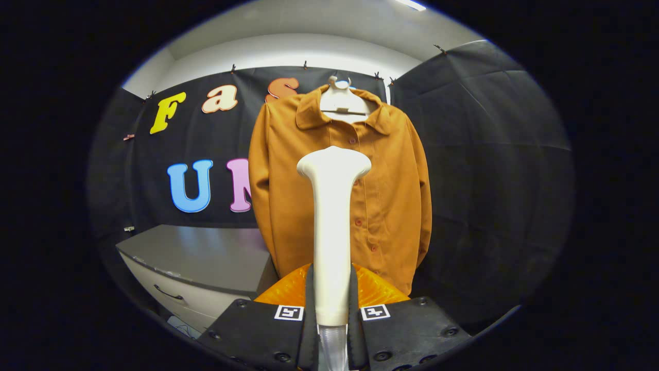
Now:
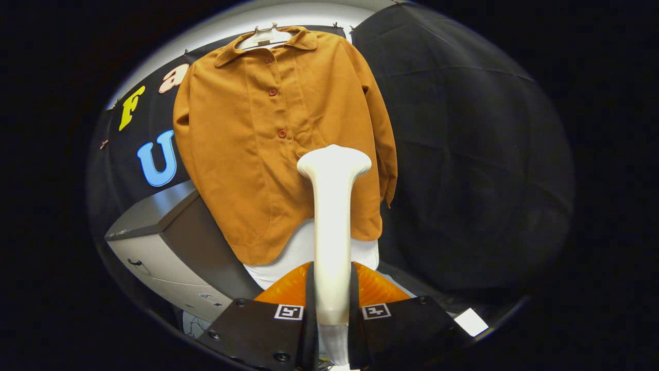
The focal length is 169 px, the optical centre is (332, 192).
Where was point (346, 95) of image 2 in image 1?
[408, 190]
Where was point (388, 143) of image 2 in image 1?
[427, 228]
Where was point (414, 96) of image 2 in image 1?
[444, 171]
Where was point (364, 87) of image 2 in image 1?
[421, 182]
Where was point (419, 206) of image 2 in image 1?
[434, 268]
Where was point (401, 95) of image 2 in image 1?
[433, 169]
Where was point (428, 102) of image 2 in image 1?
[456, 179]
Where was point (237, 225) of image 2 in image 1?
hidden
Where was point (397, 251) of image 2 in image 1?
hidden
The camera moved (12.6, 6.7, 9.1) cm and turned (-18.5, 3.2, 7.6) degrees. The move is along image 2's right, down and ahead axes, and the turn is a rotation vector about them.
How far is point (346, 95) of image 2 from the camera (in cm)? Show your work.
Match in image 1: (408, 190)
Lens distortion: too large to triangulate
Depth: about 27.6 cm
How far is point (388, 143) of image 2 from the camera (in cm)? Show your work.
Match in image 1: (427, 228)
Lens distortion: too large to triangulate
Depth: about 35.2 cm
